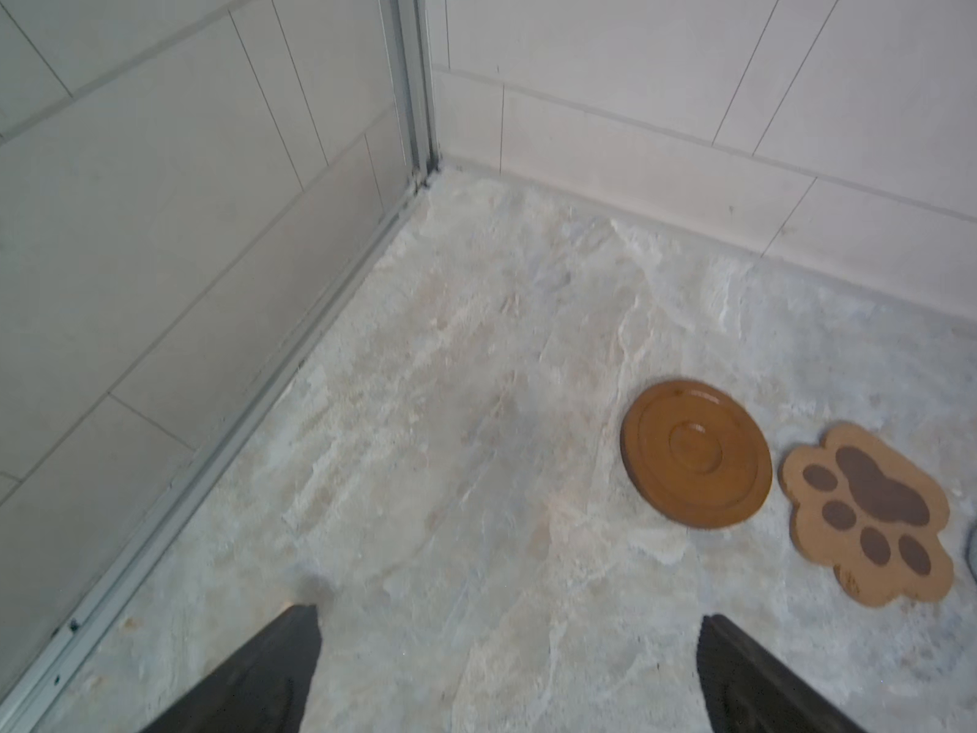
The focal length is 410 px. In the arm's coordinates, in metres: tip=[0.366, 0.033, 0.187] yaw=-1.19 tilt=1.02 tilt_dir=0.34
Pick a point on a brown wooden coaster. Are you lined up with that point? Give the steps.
Brown wooden coaster: at (698, 465)
Going straight down, the gripper lands at: (493, 640)
Gap right in the picture: about 0.149 m
Gap up in the picture: about 0.104 m
Picture right, in the arm's axes = (cos(yaw), sin(yaw)) = (cos(-1.19), sin(-1.19)) = (0.372, -0.928)
Picture up, in the arm's axes = (-sin(yaw), cos(yaw)) = (0.928, 0.372)
Move = gap right * picture right + gap up * picture up = 0.149 * (0.372, -0.928) + 0.104 * (0.928, 0.372) = (0.152, -0.100) m
Target = tip + move = (0.366, 0.033) + (0.152, -0.100) = (0.518, -0.067) m
Length of the move = sqrt(0.152^2 + (-0.100)^2) = 0.182 m
Lined up (within 0.02 m)? 0.182 >= 0.02, so no
